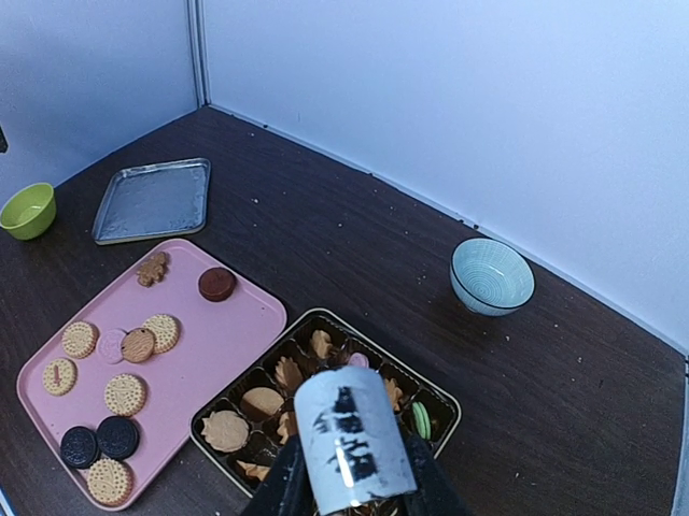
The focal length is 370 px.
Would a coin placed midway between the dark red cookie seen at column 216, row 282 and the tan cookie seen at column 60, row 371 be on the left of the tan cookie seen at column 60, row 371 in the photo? no
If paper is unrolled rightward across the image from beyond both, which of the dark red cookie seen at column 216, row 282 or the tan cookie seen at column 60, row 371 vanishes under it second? the dark red cookie
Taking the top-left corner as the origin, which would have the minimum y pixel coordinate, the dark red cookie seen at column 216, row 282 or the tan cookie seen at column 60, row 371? the dark red cookie
